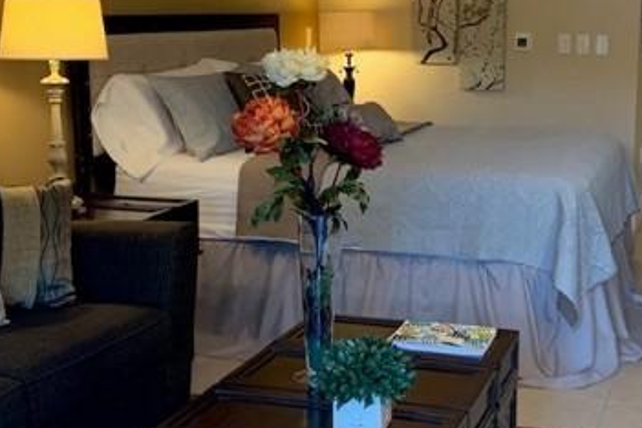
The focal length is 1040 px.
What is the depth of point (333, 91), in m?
4.871
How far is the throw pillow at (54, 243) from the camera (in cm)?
305.3
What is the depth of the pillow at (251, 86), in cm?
450.4
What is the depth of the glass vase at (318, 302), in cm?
232.2
